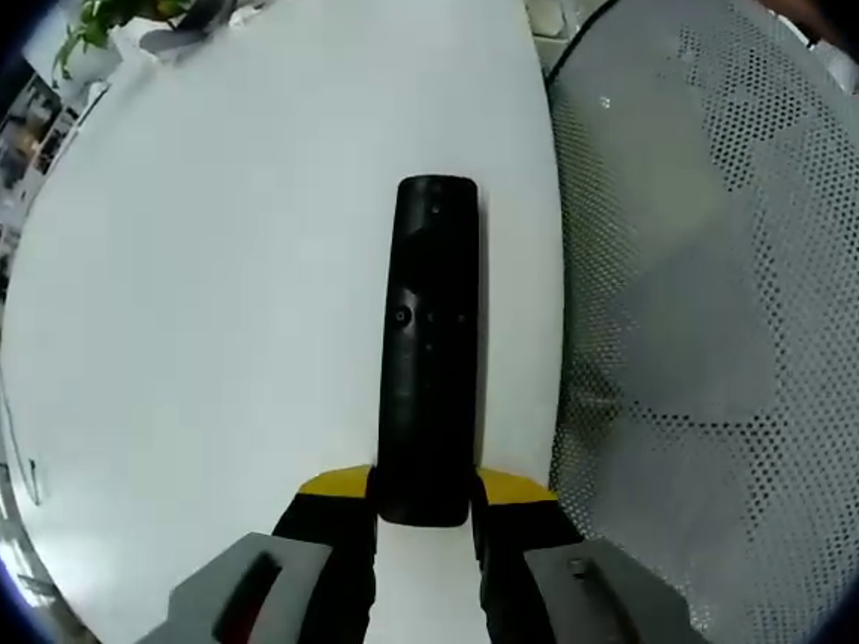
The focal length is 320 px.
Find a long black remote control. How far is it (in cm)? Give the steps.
Pixel: (430, 355)
Edges: (384, 348), (477, 354)
Apparent span = √((477 − 384)² + (354 − 348)²) = 93 px
Actual span ≈ 3.4 cm
Depth = focal length × actual span / apparent span = 320 × 3.4 / 93 = 11.7 cm
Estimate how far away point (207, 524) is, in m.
0.115
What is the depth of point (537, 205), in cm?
14.5
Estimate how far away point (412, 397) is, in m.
0.108
